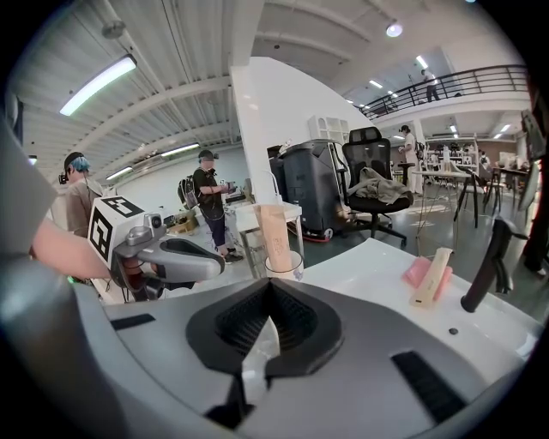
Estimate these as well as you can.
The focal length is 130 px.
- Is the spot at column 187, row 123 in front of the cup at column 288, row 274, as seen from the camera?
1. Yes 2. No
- 2. No
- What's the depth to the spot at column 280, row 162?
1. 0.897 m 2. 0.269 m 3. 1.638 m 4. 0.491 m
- 3. 1.638 m
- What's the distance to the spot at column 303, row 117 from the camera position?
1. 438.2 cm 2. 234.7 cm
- 2. 234.7 cm
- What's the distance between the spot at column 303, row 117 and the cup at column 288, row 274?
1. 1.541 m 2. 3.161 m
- 2. 3.161 m
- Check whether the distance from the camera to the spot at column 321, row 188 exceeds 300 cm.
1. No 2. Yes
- 1. No
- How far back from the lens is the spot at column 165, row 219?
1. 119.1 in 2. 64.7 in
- 1. 119.1 in
